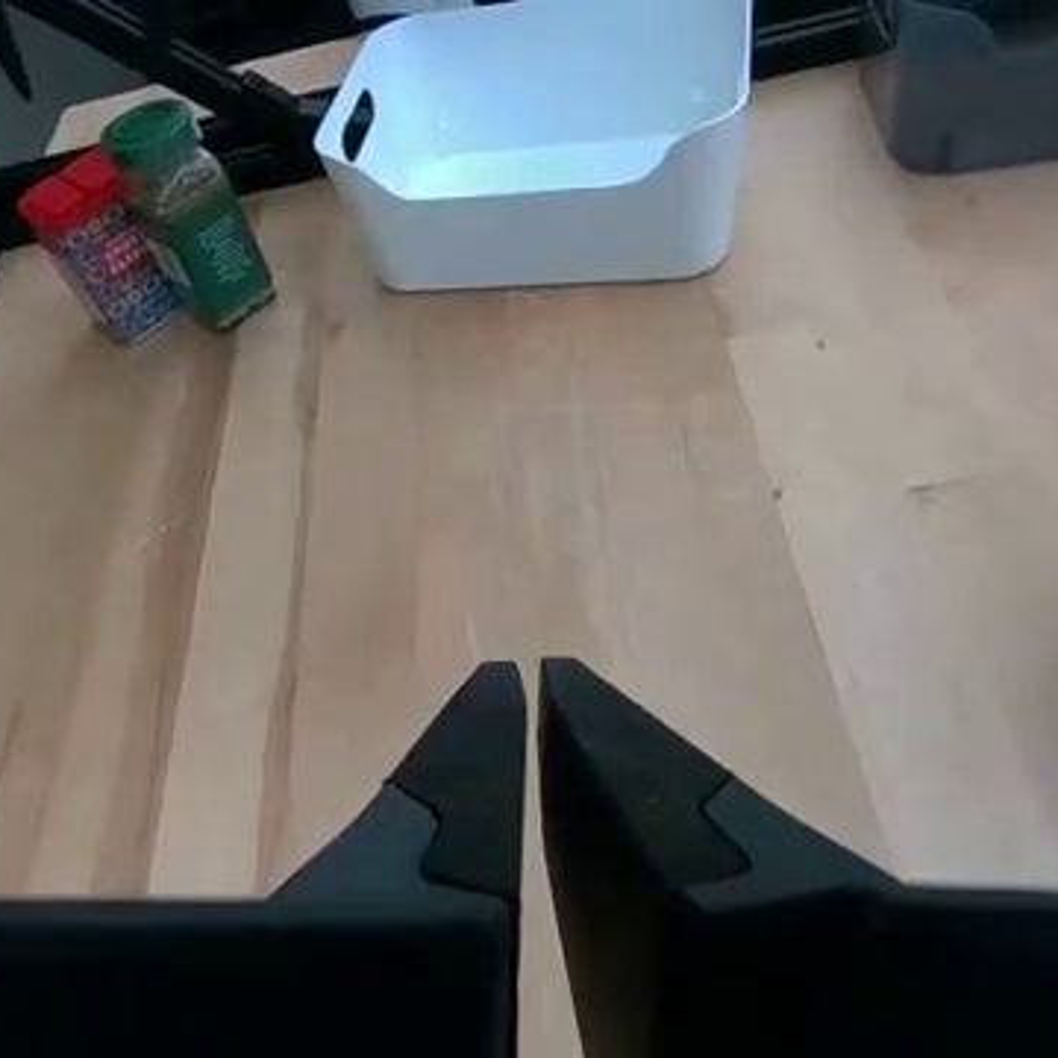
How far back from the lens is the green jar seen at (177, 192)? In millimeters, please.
The depth is 451 mm.
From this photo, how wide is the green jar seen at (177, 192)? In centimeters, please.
About 4.6 cm, judging by the image.
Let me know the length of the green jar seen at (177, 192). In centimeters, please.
11.0 cm end to end.
